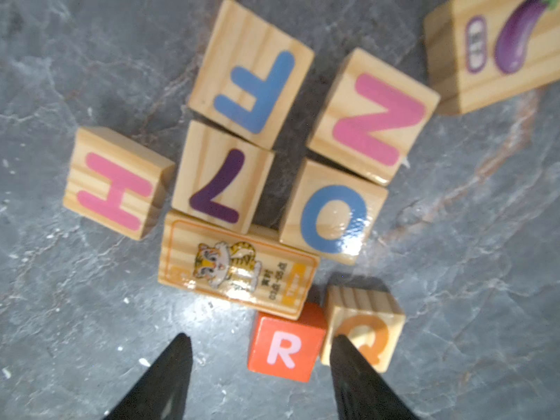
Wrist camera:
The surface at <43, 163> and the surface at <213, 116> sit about 79 mm from each other.
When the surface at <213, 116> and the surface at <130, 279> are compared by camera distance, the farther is the surface at <130, 279>.
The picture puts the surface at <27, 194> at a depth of 95 mm.
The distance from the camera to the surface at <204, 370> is 126 mm.
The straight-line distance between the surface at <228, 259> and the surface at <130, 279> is 57 mm.
